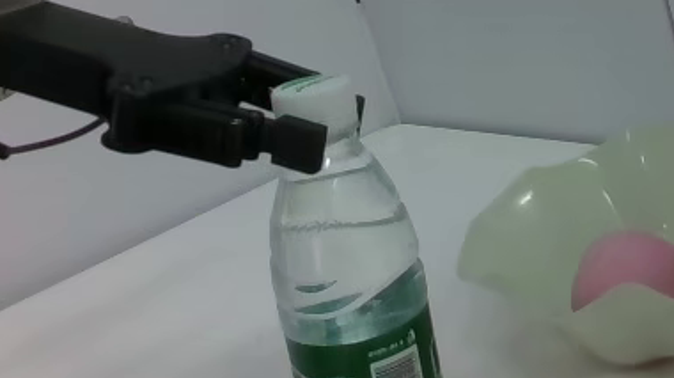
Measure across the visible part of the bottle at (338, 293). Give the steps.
Physical size ≈ 5.9 cm
Edges: (277, 305), (423, 278)
Size in pixels = sqrt((423 - 277)^2 + (305 - 278)^2) = 148 px
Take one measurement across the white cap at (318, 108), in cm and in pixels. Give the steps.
Physical size ≈ 2.8 cm
Edges: (287, 115), (355, 101)
Size in pixels = sqrt((355 - 287)^2 + (115 - 101)^2) = 69 px
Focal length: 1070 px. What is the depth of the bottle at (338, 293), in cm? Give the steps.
Depth = focal length * physical size / size in pixels = 1070 * 5.9 / 148 = 42.7 cm
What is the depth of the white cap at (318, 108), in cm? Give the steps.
Depth = focal length * physical size / size in pixels = 1070 * 2.8 / 69 = 43.4 cm
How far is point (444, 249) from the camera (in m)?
0.710
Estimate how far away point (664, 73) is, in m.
0.742
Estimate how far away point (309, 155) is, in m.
0.410
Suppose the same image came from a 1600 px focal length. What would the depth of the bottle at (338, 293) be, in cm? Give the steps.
Depth = focal length * physical size / size in pixels = 1600 * 5.9 / 148 = 63.8 cm
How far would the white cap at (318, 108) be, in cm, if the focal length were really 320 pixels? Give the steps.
Depth = focal length * physical size / size in pixels = 320 * 2.8 / 69 = 13.0 cm
